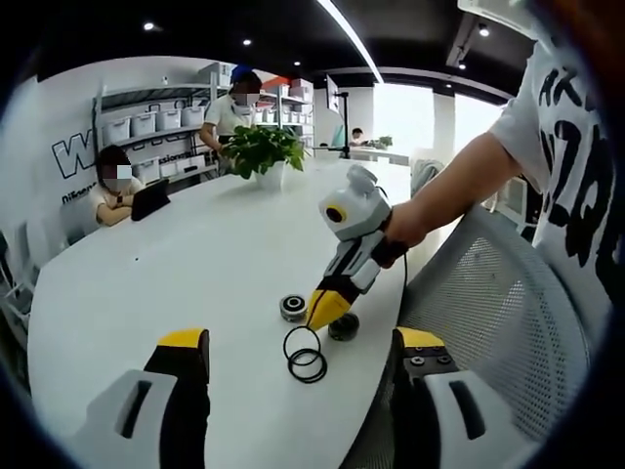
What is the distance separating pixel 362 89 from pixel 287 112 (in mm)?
2535

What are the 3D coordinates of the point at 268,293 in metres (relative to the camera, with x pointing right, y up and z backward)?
(-0.070, -0.092, -0.331)

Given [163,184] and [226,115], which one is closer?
[163,184]

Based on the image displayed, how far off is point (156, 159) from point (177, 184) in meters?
0.514

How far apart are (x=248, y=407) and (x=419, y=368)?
0.651 ft

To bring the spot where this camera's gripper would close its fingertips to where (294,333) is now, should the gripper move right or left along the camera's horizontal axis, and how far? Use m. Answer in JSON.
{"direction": "left", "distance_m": 0.025}

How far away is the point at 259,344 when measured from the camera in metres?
0.244

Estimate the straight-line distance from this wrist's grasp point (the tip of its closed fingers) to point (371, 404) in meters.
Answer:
0.150

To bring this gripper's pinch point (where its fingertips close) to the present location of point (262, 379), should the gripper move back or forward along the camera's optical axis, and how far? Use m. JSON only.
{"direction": "forward", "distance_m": 0.082}

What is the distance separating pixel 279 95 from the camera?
304.7 centimetres

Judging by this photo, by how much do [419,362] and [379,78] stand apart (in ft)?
18.837

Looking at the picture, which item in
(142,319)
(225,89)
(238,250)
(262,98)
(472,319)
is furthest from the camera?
(262,98)

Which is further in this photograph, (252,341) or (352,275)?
(252,341)

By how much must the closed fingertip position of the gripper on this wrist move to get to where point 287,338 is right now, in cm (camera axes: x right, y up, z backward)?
(-3.4, -7.6, -13.8)

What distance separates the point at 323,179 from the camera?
1.064 metres

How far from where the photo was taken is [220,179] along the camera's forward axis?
1.230 m

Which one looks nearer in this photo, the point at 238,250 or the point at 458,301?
the point at 458,301

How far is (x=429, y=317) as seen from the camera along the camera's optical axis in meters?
0.243

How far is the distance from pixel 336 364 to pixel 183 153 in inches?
123.73

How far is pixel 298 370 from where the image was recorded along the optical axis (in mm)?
210

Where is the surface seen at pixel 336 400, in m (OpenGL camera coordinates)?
(0.029, -0.177, -0.175)

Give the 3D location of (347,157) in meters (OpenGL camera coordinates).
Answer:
(0.402, 0.873, -2.097)

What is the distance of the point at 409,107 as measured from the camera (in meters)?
3.995

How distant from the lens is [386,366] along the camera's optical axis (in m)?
0.207

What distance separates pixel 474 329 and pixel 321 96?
6.073 m

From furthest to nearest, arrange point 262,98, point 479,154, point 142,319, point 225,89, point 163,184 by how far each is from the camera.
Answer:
1. point 262,98
2. point 225,89
3. point 163,184
4. point 142,319
5. point 479,154

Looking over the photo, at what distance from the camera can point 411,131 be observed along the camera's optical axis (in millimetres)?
4195
